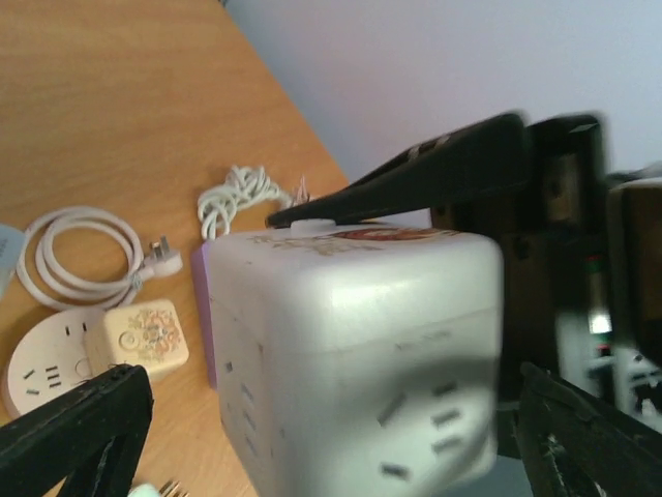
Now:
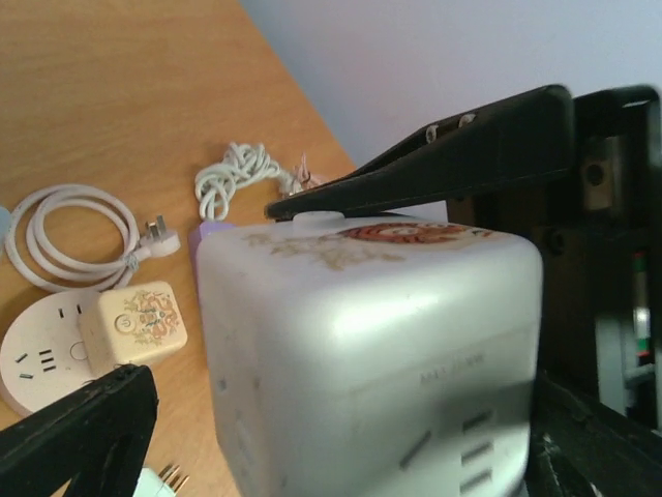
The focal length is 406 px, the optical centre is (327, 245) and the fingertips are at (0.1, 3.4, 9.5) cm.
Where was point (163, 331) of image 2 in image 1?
[166, 348]
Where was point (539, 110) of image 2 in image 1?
[498, 133]
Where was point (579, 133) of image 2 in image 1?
[537, 152]
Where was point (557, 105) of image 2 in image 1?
[512, 129]
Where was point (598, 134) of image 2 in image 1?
[554, 153]
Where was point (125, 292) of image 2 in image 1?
[129, 310]
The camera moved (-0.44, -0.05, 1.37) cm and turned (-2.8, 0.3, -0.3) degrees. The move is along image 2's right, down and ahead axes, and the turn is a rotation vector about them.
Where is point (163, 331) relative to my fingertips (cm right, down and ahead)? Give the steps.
In image 1: (166, 348)
Lens distortion: small
Corrected for the turn = (166, 348) rotated by (2.8, -0.3, 0.3) degrees = (165, 326)
Shift in y = 326 - 331 = -5 px, too small to triangulate
Estimated depth ≈ 30.3 cm
Right of the camera = (x - centre x) × depth / focal length = (163 - 327) × 30.3 / 406 = -12.2 cm
Down from the camera = (y - centre y) × depth / focal length = (331 - 245) × 30.3 / 406 = 6.4 cm
From the fingertips = (right, down, depth) - fingertips = (-12.2, 6.4, 30.3) - (0.1, 3.4, 9.5) = (-12.3, 3.0, 20.8) cm
Would closing now pinch that exact spot? no
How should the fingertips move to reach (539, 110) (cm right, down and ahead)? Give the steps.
In image 1: (498, 133)
Lens distortion: small
Corrected for the turn = (498, 133) rotated by (2.8, -0.3, 0.3) degrees = (499, 113)
Shift in x = 499 - 539 = -40 px
Pixels from centre = 499 - 327 = 172 px
Depth = (focal length × move right - pixels from centre × move ahead) / shift = (406 × (-0.44) - 172 × 1.37) / (-40) = (-178.64 - 235.64) / (-40) = -414.28 / (-40) = 10.4 cm
Right of the camera = (x - centre x) × depth / focal length = (539 - 327) × 10.4 / 406 = 5.4 cm
Down from the camera = (y - centre y) × depth / focal length = (110 - 245) × 10.4 / 406 = -3.5 cm
From the fingertips = (right, down, depth) - fingertips = (5.4, -3.5, 10.4) - (0.1, 3.4, 9.5) = (5.3, -6.9, 0.9) cm
Would closing now pinch that exact spot? no
